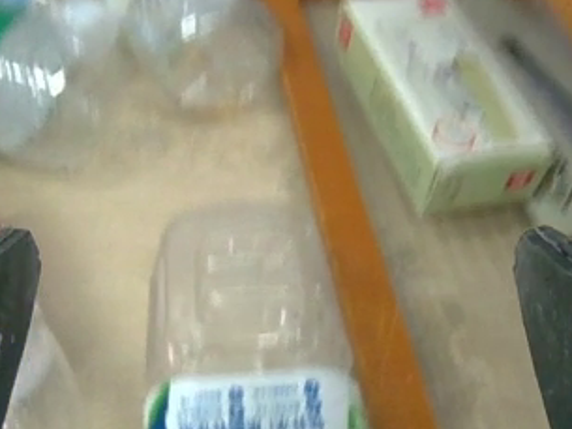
(1) How far is the surface at column 550, row 49 beyond the surface at column 479, row 171 as seen from the camera?
Solution: 6.4 centimeters.
(2) How much more distant than the surface at column 400, row 377 is the surface at column 177, row 70?
Solution: 7.5 centimeters.
(3) Looking at this photo, what's the depth of the surface at column 139, row 115?
Solution: 39.1 centimeters.
(4) depth of the surface at column 180, row 236
Solution: 27.1 centimeters.
(5) Compute the depth of the surface at column 276, row 244 in camera coordinates.
Solution: 27.3 centimeters.
